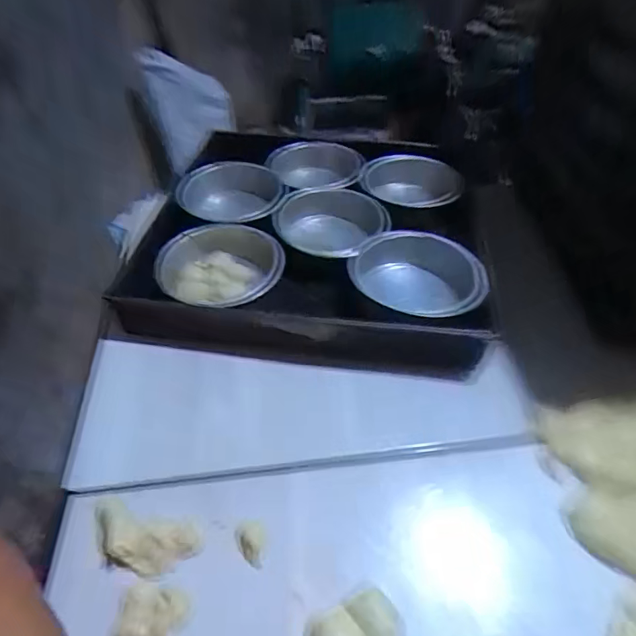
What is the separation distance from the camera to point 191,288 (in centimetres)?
57.8

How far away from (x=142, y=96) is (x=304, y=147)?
1369 mm

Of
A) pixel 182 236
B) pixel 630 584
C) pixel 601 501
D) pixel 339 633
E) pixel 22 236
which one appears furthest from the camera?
pixel 22 236

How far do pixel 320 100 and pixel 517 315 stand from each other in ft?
6.787

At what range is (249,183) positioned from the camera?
0.745 meters

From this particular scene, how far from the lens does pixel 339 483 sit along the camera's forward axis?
0.428 meters

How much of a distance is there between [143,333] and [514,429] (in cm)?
44.8

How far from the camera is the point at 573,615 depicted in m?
0.355

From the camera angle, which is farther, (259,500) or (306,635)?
(259,500)

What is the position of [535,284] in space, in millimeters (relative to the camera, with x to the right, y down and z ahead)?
(256, -40, 518)

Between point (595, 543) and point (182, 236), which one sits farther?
point (182, 236)

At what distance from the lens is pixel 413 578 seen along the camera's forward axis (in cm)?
37.8

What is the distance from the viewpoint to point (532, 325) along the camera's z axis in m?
0.540

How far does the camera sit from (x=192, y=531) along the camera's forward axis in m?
0.384

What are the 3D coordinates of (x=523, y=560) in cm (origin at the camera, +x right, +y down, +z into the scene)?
(17.9, 21.2, 38.4)

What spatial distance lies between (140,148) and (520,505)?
2.137 meters

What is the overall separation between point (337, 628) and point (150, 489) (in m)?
0.210

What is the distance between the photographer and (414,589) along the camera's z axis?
372mm

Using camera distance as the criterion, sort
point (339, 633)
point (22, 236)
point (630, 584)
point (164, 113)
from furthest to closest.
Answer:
point (164, 113) → point (22, 236) → point (630, 584) → point (339, 633)

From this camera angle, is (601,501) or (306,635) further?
(601,501)

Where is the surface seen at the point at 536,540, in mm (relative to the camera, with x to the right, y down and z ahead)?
(196, 200, 395)

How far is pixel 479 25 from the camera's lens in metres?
1.737

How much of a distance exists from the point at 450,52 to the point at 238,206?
1.938m
